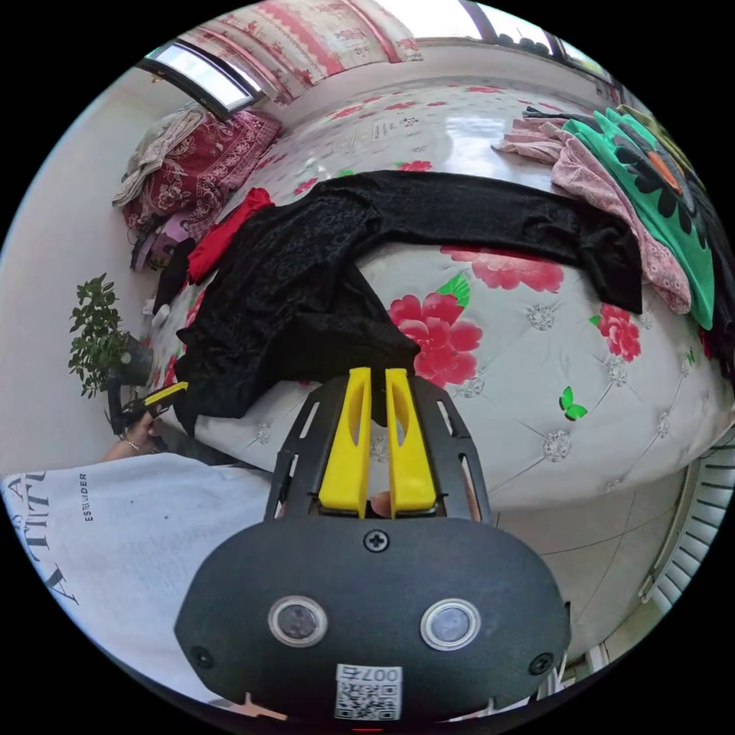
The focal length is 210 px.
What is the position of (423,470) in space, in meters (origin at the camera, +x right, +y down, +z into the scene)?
(0.018, 0.032, 0.066)

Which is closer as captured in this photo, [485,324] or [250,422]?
[485,324]

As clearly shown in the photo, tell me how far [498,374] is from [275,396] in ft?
0.984

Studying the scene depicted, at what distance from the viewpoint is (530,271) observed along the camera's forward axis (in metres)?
0.208

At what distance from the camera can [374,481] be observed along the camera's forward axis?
22.5 cm

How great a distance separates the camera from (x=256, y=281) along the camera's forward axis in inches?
15.38

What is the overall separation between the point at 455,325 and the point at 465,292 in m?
0.048

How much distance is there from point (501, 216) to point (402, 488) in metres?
0.370

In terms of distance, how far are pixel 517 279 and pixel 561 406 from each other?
0.158 meters

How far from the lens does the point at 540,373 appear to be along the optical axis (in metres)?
0.187

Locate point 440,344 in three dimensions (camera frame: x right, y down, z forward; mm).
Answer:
(82, -34, 238)

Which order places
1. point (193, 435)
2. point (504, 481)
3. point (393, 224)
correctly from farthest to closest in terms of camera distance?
point (193, 435) > point (393, 224) > point (504, 481)

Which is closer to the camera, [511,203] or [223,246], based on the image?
[511,203]

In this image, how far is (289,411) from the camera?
29.0 centimetres

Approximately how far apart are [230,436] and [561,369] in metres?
0.507

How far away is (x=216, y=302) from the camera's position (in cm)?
43.6

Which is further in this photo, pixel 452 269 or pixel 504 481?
pixel 452 269

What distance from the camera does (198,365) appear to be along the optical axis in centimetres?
39.9

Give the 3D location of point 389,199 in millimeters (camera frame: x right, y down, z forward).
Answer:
(36, -314, 310)

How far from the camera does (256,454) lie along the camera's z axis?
30.7 centimetres

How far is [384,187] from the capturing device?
12.73 inches

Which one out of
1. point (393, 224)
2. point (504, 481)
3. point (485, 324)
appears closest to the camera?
point (504, 481)

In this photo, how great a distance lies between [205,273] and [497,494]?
843 millimetres
